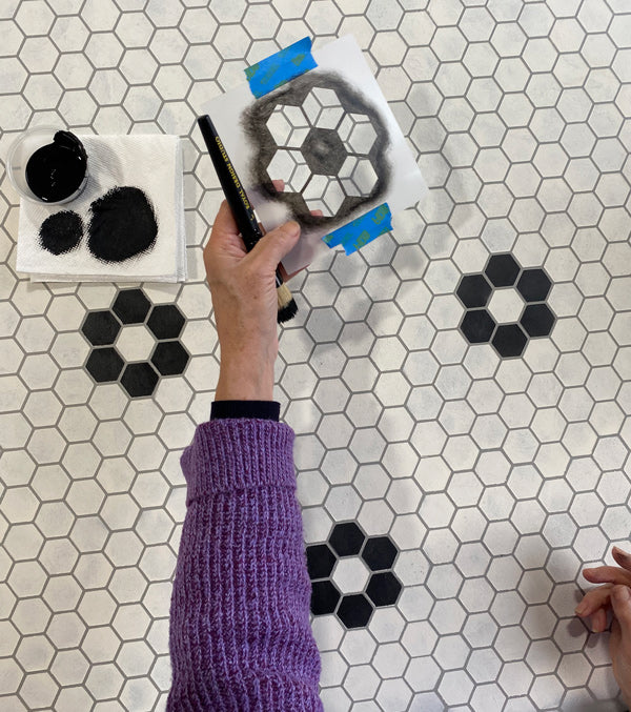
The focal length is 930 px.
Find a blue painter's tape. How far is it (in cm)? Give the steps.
Location: (280, 67)
Edge pixels: (250, 85), (310, 49)
Apparent size = sqrt((310 - 250)^2 + (85 - 49)^2) = 70 px
Actual size ≈ 6.3 cm
Distance from the camera = focal length * actual size / apparent size = 930 * 6.3 / 70 = 83.7 cm
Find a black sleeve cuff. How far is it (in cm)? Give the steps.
Location: (246, 409)
Edge pixels: (210, 409), (280, 410)
Apparent size = sqrt((280 - 210)^2 + (410 - 409)^2) = 70 px
Actual size ≈ 5.7 cm
Distance from the camera = focal length * actual size / apparent size = 930 * 5.7 / 70 = 75.7 cm
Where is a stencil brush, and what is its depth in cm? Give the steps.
Location: (242, 209)
Edge pixels: (200, 117), (290, 317)
Apparent size = sqrt((290 - 200)^2 + (317 - 117)^2) = 219 px
Actual size ≈ 19.0 cm
Distance from the camera = focal length * actual size / apparent size = 930 * 19.0 / 219 = 80.7 cm
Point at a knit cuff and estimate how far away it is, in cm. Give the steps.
Location: (238, 456)
Edge pixels: (182, 466), (292, 447)
Apparent size = sqrt((292 - 182)^2 + (466 - 447)^2) = 112 px
Actual size ≈ 8.9 cm
Distance from the camera = focal length * actual size / apparent size = 930 * 8.9 / 112 = 73.9 cm
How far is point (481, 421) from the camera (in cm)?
93.4
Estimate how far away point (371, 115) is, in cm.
85.7
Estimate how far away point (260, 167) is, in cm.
84.2
